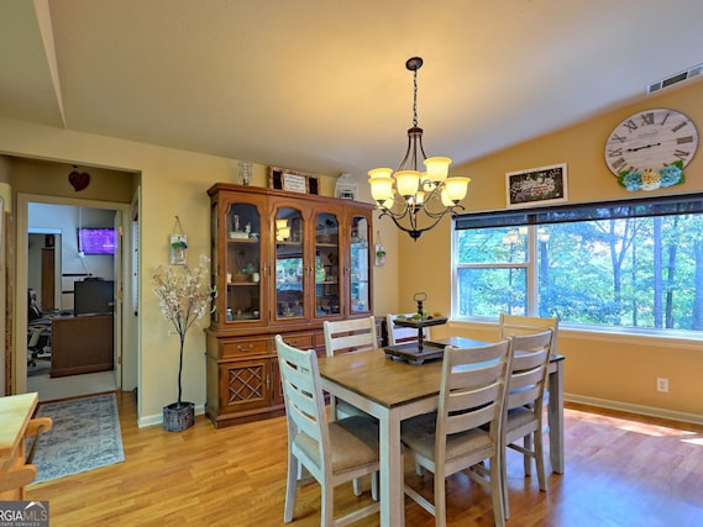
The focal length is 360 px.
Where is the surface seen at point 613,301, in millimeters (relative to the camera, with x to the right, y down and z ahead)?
(2605, 381, 3465)

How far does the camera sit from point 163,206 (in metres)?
3.21

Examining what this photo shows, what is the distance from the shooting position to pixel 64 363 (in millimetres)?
4759

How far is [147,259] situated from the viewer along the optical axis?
123 inches

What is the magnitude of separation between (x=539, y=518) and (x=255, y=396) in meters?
2.27

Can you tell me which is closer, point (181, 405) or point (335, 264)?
point (181, 405)

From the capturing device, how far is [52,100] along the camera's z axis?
7.68 ft

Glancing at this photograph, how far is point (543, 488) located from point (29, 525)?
95.6 inches

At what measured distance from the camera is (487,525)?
1822 millimetres

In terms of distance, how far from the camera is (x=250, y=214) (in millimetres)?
3304

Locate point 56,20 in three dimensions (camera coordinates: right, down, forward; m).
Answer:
(-1.44, -1.19, 1.82)

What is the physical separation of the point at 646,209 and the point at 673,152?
20.2 inches

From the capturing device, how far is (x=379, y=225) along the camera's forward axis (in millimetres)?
4684

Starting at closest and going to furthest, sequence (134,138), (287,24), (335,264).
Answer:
(287,24) < (134,138) < (335,264)

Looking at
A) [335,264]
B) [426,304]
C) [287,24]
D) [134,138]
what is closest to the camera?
[287,24]

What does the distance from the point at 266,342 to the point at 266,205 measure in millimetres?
1238

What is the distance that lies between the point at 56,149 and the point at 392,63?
257 centimetres

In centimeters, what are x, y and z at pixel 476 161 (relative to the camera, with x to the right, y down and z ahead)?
(147, -120, 416)

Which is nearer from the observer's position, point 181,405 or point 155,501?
point 155,501

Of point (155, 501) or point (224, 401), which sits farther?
point (224, 401)

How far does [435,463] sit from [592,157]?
3270mm

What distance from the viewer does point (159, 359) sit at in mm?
3205

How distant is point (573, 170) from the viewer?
3.49 m
